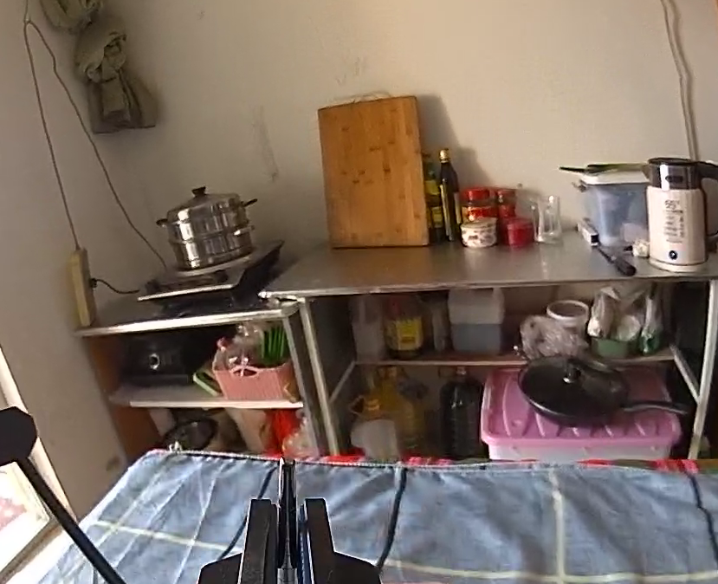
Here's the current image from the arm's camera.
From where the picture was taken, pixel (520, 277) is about 1.2 meters away.
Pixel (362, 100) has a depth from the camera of 1.6 meters.
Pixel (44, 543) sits 1.3 meters from the camera.
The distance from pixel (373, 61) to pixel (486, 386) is 1.0 meters.
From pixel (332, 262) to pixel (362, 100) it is 0.5 meters.
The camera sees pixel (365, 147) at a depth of 1.5 meters.
